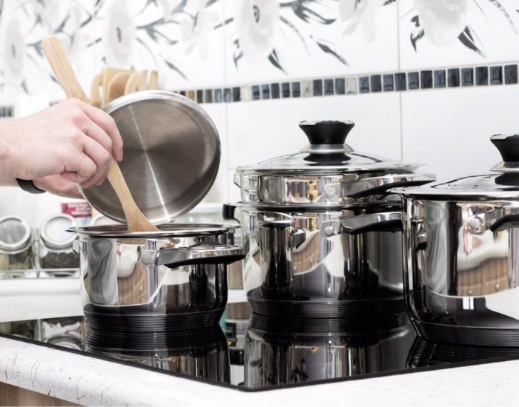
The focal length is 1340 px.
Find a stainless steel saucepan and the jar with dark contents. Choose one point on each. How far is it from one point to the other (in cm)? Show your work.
Stainless steel saucepan: at (324, 230), depth ≈ 164.6 cm
Jar with dark contents: at (58, 246), depth ≈ 212.5 cm
Gap in the image plane ≈ 40.1 cm
Depth gap = 212.5 - 164.6 = 47.9 cm
Distance = √(gap in the image plane² + depth gap²) = √(40.1² + 47.9²) = 62.5 cm
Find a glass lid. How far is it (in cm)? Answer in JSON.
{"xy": [327, 154], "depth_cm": 169.3}
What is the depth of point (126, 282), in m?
1.587
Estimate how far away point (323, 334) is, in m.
1.602
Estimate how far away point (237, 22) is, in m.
2.230
